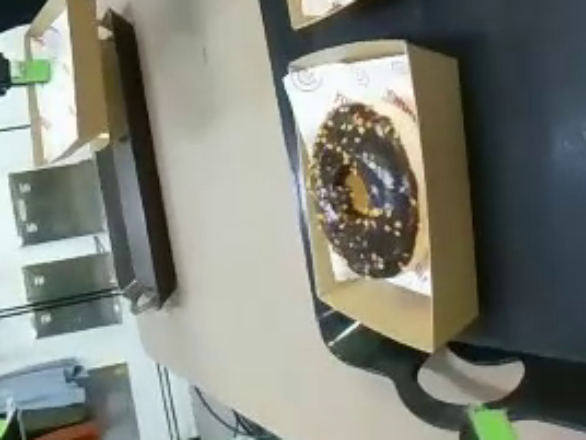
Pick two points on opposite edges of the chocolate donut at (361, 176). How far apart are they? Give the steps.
True size ~ 8.9 cm
Opposite edges: (340, 105), (391, 275)
Size in pixels = sqrt((391 - 340)**2 + (275 - 105)**2) = 177 px
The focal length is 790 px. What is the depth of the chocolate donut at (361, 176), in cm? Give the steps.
Depth = focal length * true size / size in pixels = 790 * 8.9 / 177 = 39.7 cm
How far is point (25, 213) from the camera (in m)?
4.230
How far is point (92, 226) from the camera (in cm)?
432.9
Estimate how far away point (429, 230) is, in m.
0.344
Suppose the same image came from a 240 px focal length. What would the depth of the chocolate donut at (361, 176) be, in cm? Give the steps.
Depth = focal length * true size / size in pixels = 240 * 8.9 / 177 = 12.1 cm
